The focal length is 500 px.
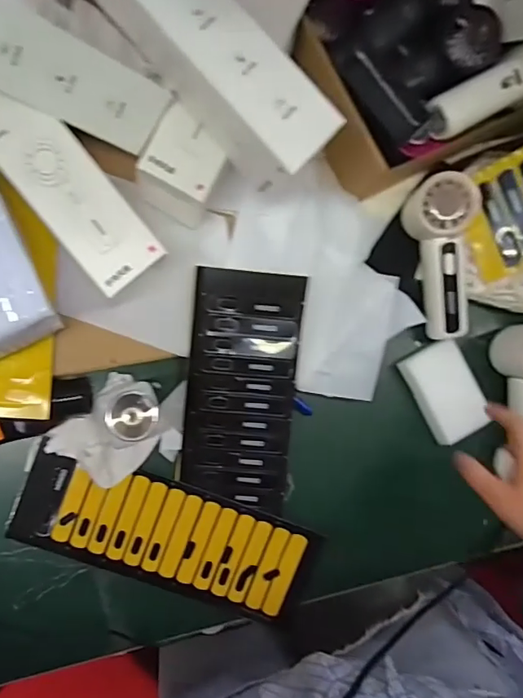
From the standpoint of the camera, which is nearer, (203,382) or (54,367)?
(54,367)

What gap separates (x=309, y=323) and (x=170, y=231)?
0.163 m

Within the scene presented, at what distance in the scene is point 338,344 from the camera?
539 millimetres

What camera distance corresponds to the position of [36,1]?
0.378 metres

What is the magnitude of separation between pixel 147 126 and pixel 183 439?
286 mm

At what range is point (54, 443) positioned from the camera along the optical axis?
46.2cm

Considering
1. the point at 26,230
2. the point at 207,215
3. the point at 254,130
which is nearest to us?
the point at 254,130

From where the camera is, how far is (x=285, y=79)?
41.4 cm

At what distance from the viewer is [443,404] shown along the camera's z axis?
57.0 cm

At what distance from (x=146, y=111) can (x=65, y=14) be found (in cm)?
8.6

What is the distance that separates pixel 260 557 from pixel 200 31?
46.4cm

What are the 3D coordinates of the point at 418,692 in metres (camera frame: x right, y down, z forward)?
(0.131, 0.295, 0.419)

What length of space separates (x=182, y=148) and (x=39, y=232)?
0.149 metres

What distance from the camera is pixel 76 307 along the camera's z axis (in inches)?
17.88

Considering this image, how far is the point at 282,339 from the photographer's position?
20.21 inches

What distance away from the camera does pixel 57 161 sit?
41.6cm

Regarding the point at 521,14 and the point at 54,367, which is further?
the point at 521,14

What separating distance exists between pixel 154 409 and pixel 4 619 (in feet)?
0.942

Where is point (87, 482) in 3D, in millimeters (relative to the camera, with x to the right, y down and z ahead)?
(-177, 137, 475)

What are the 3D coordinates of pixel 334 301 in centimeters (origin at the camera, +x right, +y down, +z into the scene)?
(6.9, -4.4, 54.5)

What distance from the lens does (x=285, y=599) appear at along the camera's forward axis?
0.511 metres

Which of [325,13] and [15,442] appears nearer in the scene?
[15,442]

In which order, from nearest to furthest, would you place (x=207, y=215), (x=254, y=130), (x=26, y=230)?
(x=254, y=130)
(x=26, y=230)
(x=207, y=215)
